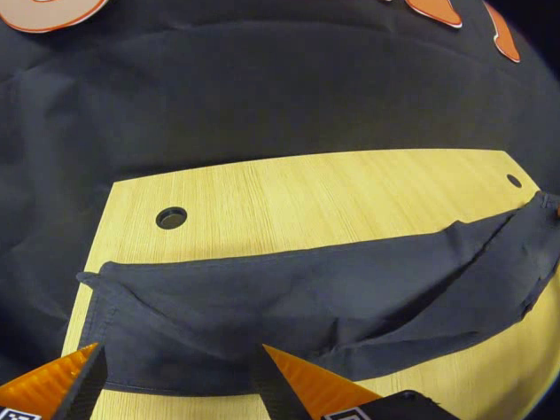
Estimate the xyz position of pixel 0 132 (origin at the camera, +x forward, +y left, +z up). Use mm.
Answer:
(305, 473, 186)

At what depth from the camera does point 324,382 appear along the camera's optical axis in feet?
0.354

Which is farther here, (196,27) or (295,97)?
(295,97)

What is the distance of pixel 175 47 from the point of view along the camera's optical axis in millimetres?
337

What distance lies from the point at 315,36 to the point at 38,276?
2.705 ft

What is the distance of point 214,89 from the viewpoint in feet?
1.361

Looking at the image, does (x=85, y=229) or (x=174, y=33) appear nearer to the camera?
(x=174, y=33)

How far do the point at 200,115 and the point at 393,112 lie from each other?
15.44 inches

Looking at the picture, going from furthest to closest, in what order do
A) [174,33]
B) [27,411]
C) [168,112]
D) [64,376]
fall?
[168,112] → [174,33] → [64,376] → [27,411]

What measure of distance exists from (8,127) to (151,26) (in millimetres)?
330

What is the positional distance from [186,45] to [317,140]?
313mm

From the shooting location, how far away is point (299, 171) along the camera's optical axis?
21.91 inches

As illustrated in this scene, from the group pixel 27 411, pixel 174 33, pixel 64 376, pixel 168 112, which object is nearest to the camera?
pixel 27 411

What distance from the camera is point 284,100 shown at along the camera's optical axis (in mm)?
457

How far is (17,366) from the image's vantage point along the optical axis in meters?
0.361

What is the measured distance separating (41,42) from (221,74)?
0.982 ft

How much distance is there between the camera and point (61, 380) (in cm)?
7.2

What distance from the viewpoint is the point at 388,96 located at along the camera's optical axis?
1.641ft

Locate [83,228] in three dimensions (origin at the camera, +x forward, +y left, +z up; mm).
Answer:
(542, 451, -42)

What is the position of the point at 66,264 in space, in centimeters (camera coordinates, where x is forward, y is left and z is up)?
(53.6, 51.6, -15.0)

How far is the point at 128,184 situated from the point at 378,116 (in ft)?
1.766

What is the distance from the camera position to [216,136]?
0.500 meters
